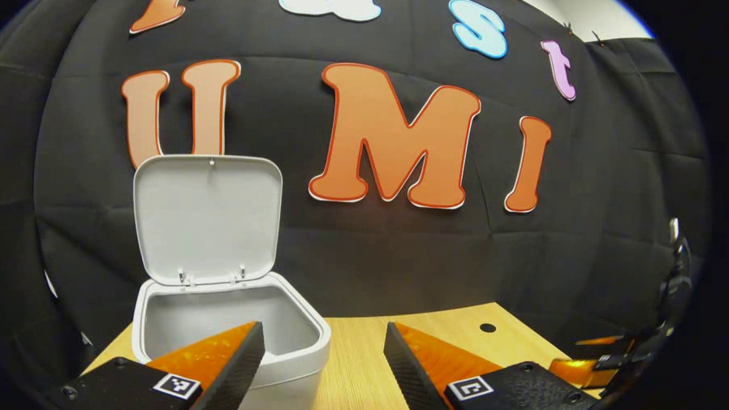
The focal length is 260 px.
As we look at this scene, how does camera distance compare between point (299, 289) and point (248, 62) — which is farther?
point (299, 289)

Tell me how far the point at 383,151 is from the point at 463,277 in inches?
18.29

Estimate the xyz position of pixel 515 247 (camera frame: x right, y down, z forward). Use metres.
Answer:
(0.467, 0.141, 0.690)

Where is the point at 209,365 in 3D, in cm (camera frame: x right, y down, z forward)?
(-6.3, 8.0, 7.6)

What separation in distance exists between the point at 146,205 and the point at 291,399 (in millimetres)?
324

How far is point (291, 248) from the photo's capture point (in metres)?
0.55

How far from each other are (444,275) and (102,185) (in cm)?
92.1

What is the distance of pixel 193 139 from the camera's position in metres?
0.42

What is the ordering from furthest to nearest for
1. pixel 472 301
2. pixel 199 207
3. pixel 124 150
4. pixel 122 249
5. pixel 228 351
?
pixel 472 301
pixel 122 249
pixel 124 150
pixel 199 207
pixel 228 351

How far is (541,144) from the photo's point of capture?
1.944 feet

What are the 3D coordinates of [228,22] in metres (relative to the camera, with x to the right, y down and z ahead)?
(-0.266, -0.451, 0.367)

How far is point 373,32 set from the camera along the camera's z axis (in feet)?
1.44

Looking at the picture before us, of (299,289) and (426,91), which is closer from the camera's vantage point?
(426,91)

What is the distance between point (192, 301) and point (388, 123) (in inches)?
19.56

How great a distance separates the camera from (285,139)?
46.6cm

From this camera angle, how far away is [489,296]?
744mm

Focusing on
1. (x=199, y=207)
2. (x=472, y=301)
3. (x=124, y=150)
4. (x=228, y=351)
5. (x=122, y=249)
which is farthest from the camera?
(x=472, y=301)

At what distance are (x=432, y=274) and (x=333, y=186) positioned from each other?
37.5 cm

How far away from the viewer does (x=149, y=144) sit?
1.334ft

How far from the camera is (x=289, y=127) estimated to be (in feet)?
1.51

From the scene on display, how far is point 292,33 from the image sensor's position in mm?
406

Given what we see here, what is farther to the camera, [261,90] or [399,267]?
[399,267]

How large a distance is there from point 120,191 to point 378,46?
2.266ft
